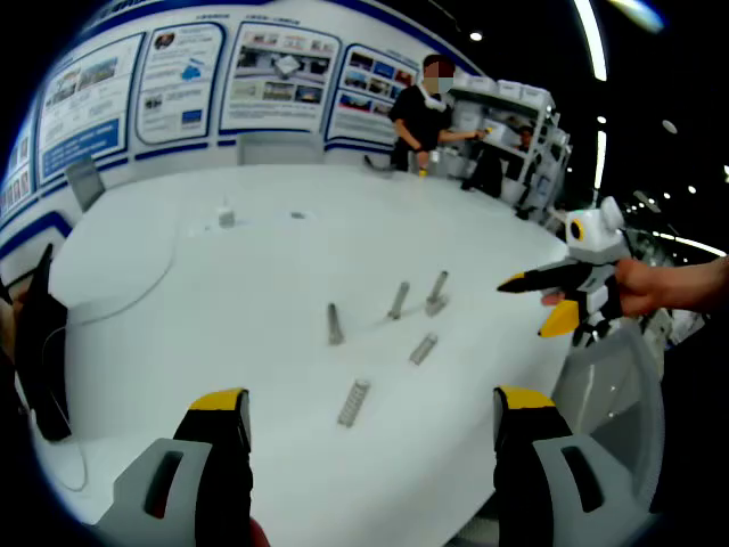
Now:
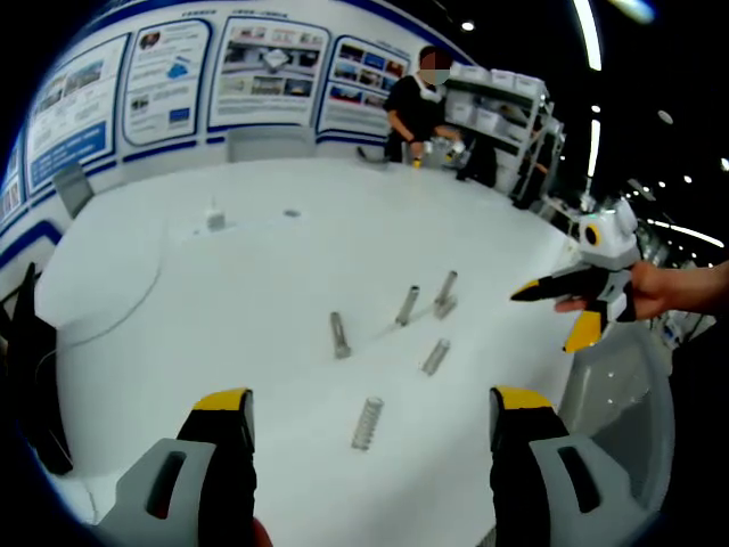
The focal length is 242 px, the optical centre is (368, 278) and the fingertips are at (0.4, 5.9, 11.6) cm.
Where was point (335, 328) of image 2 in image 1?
[331, 319]
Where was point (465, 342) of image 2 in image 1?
[454, 337]
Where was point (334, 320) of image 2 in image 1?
[330, 312]
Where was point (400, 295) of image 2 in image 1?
[392, 291]
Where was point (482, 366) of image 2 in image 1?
[471, 360]
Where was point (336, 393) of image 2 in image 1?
[327, 375]
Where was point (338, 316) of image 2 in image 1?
[335, 307]
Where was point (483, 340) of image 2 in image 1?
[472, 336]
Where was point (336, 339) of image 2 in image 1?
[331, 328]
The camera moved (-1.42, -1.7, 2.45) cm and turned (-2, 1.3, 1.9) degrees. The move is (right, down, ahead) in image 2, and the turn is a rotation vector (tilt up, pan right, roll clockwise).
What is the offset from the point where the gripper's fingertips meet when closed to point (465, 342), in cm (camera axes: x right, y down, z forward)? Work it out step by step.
Match in image 1: (454, 337)
Lens distortion: too large to triangulate
Depth by eye ≈ 29.9 cm
Right of the camera ≈ 13.0 cm
Down from the camera ≈ 8.5 cm
From the fingertips = (right, down, depth) − fingertips = (13.0, 8.5, 29.9) − (0.4, 5.9, 11.6) = (12.6, 2.6, 18.3) cm
Would closing now pinch that exact spot? no
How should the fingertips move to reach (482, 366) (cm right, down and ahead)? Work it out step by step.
Match in image 1: (471, 360)
Lens distortion: too large to triangulate
Depth by eye ≈ 26.9 cm
Right of the camera ≈ 14.5 cm
Down from the camera ≈ 11.1 cm
From the fingertips = (right, down, depth) − fingertips = (14.5, 11.1, 26.9) − (0.4, 5.9, 11.6) = (14.1, 5.2, 15.3) cm
Would closing now pinch that exact spot? no
